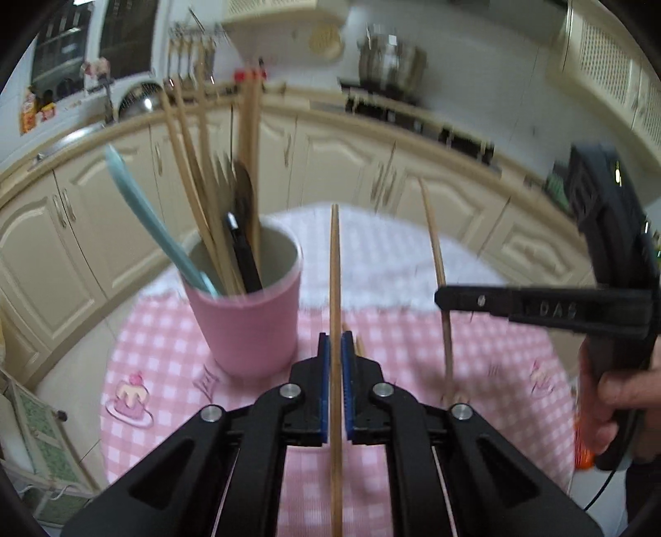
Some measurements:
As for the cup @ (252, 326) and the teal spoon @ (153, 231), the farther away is the cup.
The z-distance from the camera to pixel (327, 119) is 0.789 metres.
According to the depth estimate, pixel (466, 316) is 0.294 metres from the camera.
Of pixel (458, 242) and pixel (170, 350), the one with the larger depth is pixel (458, 242).
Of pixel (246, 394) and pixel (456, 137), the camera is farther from pixel (456, 137).
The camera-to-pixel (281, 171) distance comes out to 1.030 metres.
